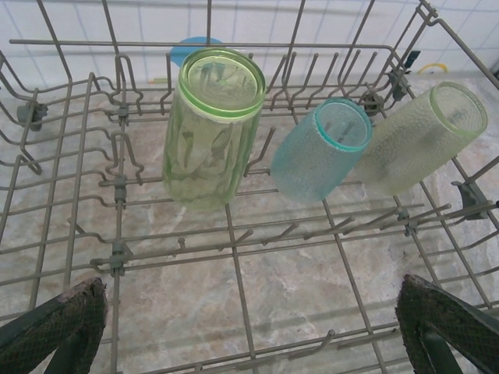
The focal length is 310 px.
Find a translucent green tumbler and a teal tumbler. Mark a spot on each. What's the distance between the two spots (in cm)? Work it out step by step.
Translucent green tumbler: pixel (219, 97), depth ~ 20.5 cm
Teal tumbler: pixel (317, 153), depth ~ 26.6 cm
Gap across the image ~ 8.6 cm
Depth gap = 26.6 - 20.5 = 6.1 cm
Total distance = sqrt(gap across the image**2 + depth gap**2) = sqrt(8.6**2 + 6.1**2) = 10.5 cm
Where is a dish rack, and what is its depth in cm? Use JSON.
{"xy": [118, 185], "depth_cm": 31.3}
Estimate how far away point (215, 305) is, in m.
0.300
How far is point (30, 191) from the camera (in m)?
0.342
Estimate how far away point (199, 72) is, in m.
0.209
